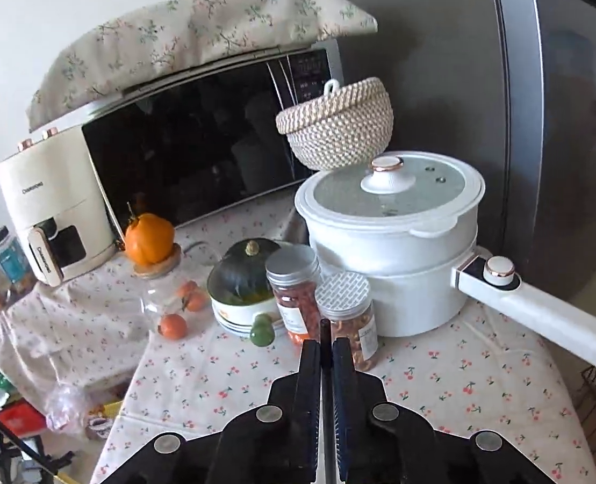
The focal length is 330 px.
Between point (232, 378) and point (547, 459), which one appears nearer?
point (547, 459)

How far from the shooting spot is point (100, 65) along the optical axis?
1.266ft

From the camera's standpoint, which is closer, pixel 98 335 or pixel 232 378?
pixel 232 378

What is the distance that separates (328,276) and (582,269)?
0.78 metres

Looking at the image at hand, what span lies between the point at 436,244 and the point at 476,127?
32.1 centimetres

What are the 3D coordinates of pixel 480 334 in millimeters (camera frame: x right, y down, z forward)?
(234, 118, 369)

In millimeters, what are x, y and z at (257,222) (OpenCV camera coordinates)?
(-82, -39, 667)

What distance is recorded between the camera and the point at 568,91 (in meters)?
0.36

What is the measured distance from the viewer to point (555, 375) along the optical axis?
0.28m

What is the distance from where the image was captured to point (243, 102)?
0.53m

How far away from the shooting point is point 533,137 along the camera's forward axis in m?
0.39

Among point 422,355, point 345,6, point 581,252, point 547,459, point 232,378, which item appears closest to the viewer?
point 547,459

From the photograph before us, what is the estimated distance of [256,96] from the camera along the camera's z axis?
52.6 centimetres

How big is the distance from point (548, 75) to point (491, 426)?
471mm

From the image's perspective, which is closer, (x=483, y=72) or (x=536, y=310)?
(x=536, y=310)

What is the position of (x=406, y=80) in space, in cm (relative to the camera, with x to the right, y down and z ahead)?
(21.9, -34.4, 61.1)

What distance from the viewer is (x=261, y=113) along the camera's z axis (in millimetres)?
545

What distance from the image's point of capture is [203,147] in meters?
0.54

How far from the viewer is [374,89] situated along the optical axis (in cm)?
40.0

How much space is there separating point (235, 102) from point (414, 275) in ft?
1.31

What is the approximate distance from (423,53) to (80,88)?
59.5cm

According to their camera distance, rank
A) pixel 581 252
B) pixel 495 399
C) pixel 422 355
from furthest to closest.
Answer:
pixel 581 252, pixel 422 355, pixel 495 399

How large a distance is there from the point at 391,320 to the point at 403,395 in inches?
3.56
